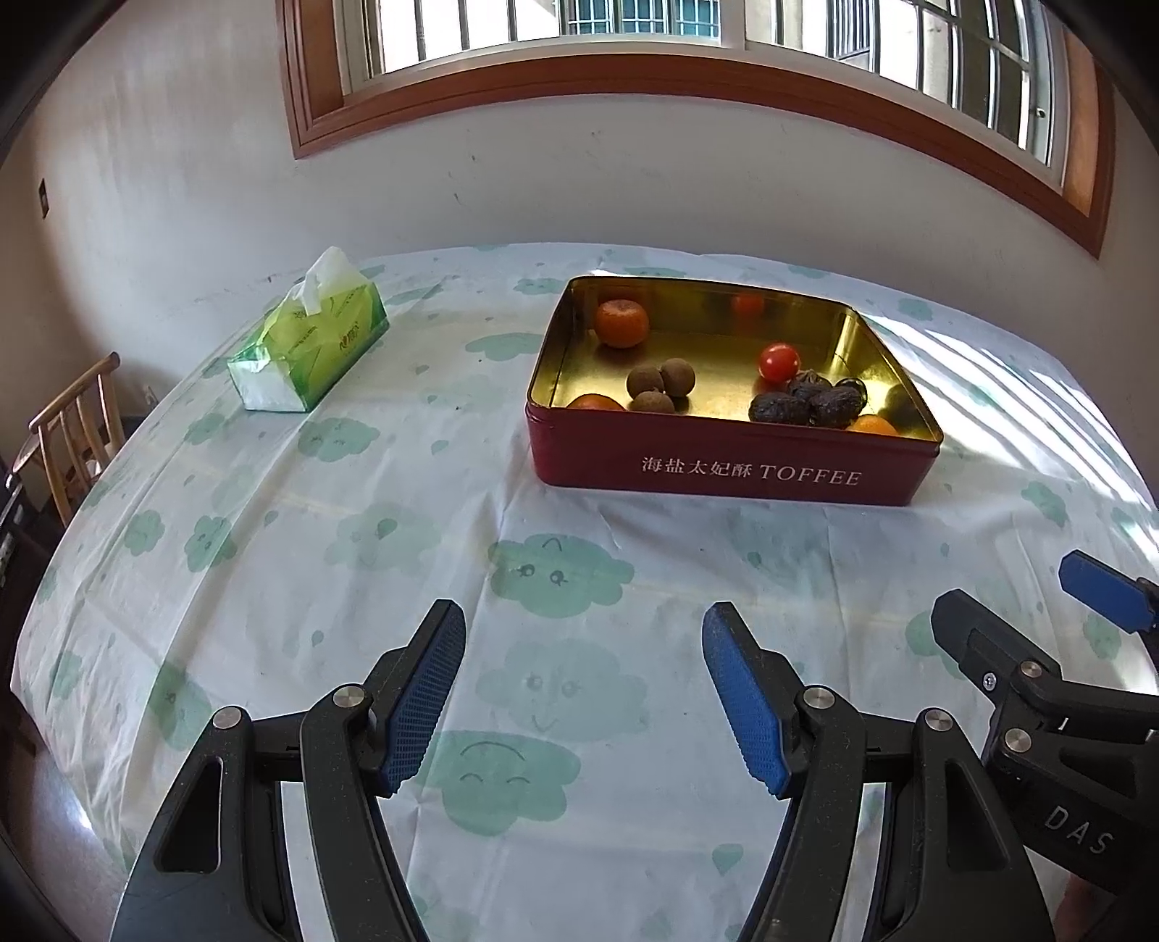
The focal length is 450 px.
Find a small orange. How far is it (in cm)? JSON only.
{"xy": [621, 322], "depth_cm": 31.5}
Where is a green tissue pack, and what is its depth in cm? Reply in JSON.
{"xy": [324, 325], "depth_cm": 30.7}
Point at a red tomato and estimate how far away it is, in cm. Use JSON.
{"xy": [779, 364], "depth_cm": 28.4}
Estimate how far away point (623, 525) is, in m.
0.223
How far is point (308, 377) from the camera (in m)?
0.293
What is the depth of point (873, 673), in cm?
15.8
